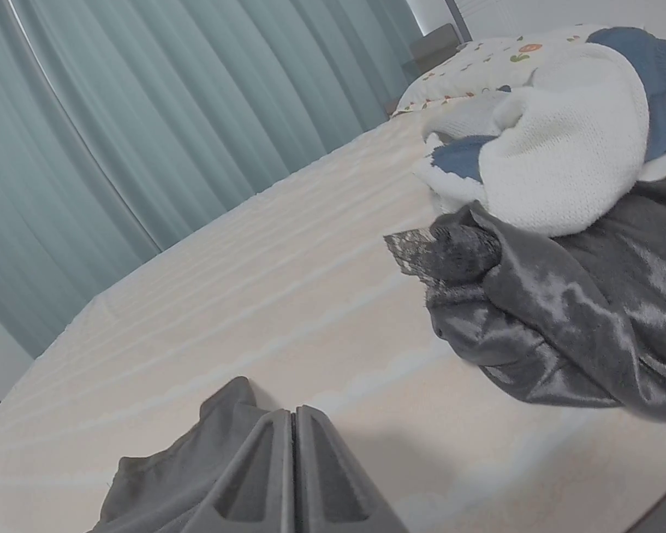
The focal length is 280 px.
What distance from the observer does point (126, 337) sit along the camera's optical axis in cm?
40.1

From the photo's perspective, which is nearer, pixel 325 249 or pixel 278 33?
pixel 325 249

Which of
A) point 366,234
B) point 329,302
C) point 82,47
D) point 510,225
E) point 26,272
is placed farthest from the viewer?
point 26,272

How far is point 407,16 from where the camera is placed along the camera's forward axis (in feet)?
3.560

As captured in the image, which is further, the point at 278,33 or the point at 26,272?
the point at 26,272

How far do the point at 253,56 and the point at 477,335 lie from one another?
135.6 cm

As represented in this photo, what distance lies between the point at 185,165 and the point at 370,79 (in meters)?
0.955

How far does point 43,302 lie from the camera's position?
1238 mm

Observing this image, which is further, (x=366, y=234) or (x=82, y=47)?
(x=82, y=47)

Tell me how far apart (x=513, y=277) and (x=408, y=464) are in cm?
9.5

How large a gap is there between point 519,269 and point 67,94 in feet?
5.613

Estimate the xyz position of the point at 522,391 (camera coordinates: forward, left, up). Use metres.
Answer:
(0.113, -0.088, -0.056)

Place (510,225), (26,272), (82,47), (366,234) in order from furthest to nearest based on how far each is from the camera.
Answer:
(26,272) > (82,47) > (366,234) > (510,225)

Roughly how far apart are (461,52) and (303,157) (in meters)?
0.782

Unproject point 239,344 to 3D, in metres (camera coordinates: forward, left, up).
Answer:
(0.247, 0.085, -0.073)

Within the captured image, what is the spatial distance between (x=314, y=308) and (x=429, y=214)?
15.3cm

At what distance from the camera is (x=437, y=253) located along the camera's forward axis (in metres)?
0.134

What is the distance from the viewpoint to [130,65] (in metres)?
0.886

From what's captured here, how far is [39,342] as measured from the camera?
4.451ft

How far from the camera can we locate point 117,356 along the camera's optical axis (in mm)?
350

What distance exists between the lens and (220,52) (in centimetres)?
97.5

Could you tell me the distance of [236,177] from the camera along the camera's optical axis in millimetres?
1220

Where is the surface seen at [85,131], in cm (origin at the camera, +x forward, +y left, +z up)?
(94.3, 114.8, 65.3)
